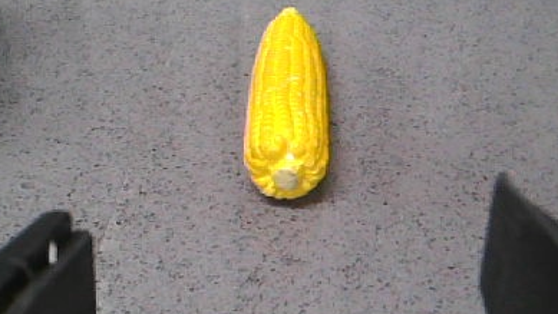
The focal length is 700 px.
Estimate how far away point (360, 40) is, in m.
0.549
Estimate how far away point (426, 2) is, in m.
0.602
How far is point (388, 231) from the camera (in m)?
0.392
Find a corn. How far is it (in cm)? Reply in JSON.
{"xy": [286, 132], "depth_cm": 38.6}
